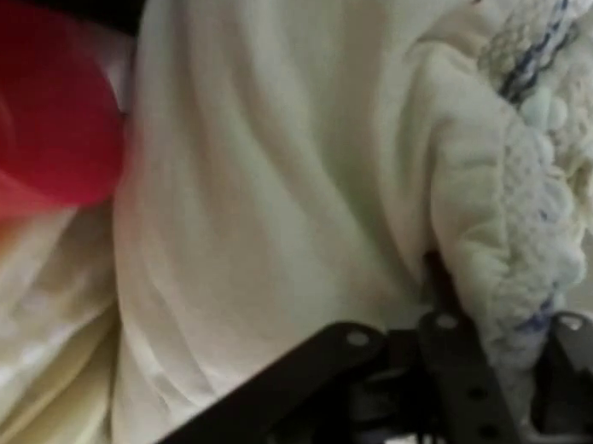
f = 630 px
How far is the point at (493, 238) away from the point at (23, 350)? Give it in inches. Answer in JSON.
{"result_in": 9.0}
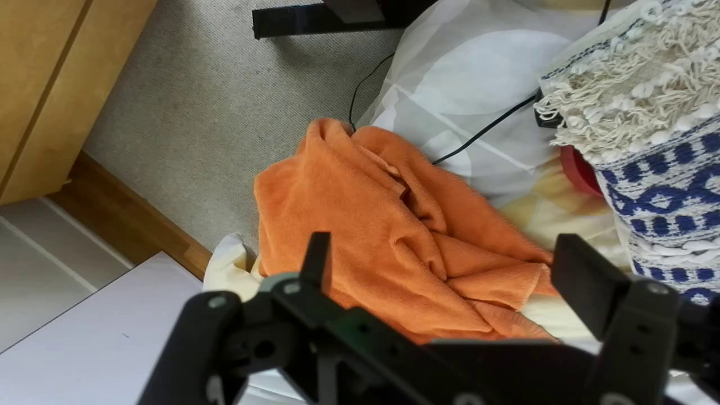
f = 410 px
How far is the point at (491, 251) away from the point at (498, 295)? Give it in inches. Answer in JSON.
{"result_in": 2.3}
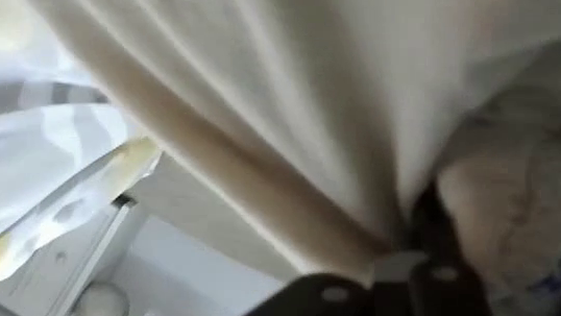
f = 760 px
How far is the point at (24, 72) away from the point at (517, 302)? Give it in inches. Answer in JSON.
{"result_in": 22.5}
